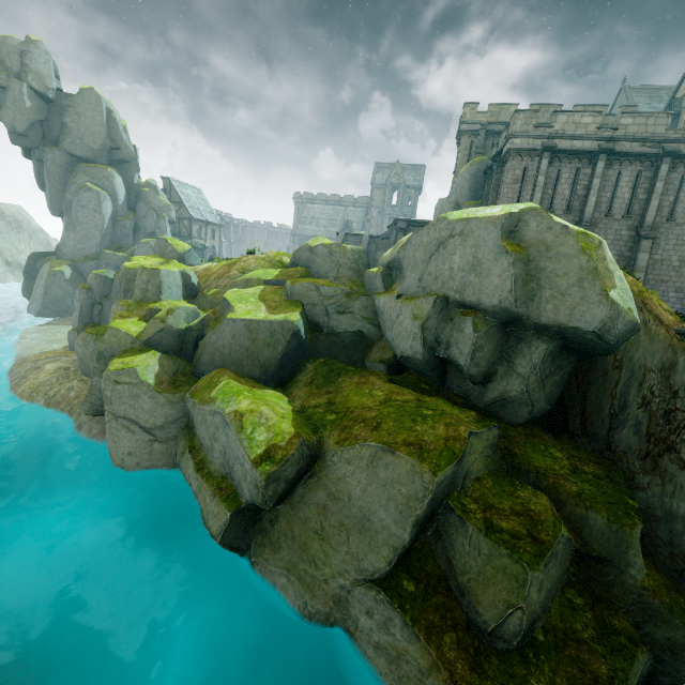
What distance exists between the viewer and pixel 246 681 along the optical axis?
8.64m

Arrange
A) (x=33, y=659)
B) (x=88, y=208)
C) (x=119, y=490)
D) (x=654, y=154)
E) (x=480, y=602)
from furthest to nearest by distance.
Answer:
(x=88, y=208) → (x=654, y=154) → (x=119, y=490) → (x=33, y=659) → (x=480, y=602)

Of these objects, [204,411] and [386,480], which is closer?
[386,480]

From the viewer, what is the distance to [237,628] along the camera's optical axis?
9406 mm

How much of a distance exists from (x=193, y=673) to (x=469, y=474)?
28.0 feet

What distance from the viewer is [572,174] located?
20.4 m

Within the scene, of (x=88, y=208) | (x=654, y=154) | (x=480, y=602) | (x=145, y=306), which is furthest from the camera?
(x=88, y=208)

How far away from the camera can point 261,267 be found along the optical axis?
67.0ft

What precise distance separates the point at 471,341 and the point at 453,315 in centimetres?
127

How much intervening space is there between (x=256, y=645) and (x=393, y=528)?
527 centimetres

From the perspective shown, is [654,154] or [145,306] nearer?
[145,306]

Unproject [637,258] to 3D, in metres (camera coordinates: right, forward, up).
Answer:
(17.16, 19.94, 4.89)

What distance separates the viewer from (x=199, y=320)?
51.6 ft

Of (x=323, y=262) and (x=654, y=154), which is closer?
(x=323, y=262)

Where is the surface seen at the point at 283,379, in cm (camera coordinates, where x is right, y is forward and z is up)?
(-250, 1441, -155)

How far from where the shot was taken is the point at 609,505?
352 inches

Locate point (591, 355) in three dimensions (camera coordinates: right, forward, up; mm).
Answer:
(7459, 10266, -401)

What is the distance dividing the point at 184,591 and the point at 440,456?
8.91 m

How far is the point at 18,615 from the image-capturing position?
10938 millimetres

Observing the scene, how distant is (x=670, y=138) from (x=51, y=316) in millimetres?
52676

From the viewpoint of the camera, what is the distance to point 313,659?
909cm

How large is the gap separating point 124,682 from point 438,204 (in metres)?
35.1

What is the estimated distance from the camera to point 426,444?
28.2 ft
